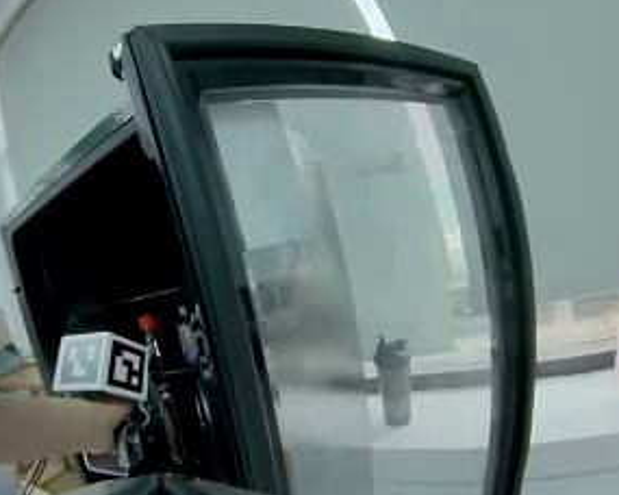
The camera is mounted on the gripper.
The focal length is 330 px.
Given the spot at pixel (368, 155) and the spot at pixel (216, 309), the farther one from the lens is the spot at pixel (368, 155).
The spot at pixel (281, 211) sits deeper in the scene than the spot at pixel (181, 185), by 7.4cm.
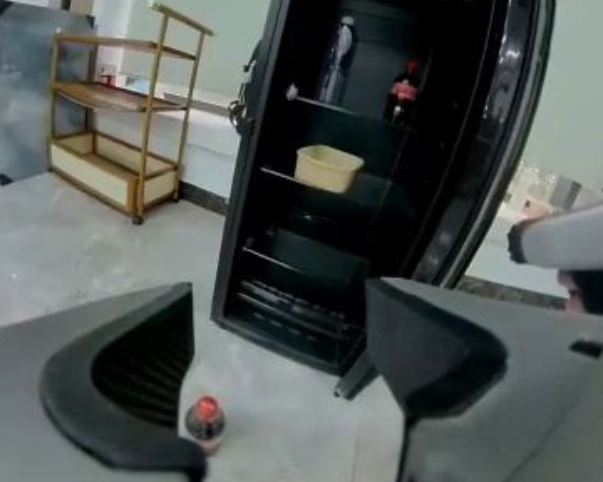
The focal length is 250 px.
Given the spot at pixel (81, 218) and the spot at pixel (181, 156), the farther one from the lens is the spot at pixel (181, 156).
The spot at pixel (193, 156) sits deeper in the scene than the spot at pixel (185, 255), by 14.0cm.
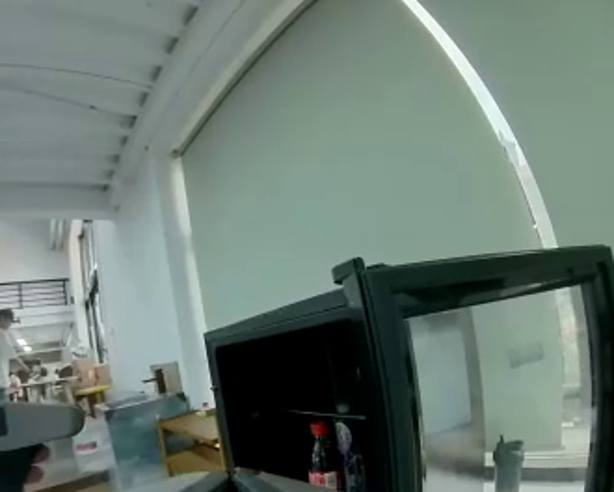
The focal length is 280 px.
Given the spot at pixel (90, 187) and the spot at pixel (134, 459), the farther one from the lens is the spot at pixel (90, 187).
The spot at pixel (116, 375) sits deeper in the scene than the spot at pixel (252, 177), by 102.2cm.
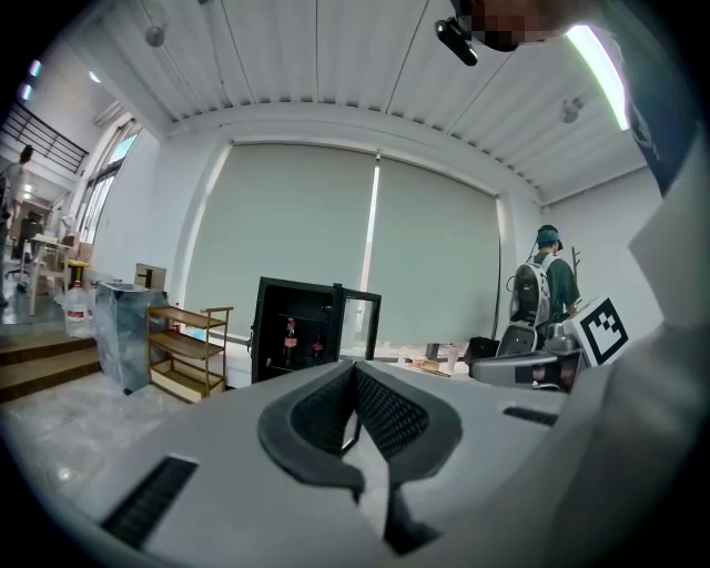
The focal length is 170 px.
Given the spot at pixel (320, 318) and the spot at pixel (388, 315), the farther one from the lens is the spot at pixel (388, 315).
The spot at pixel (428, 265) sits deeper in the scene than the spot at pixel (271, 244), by 21.5cm.
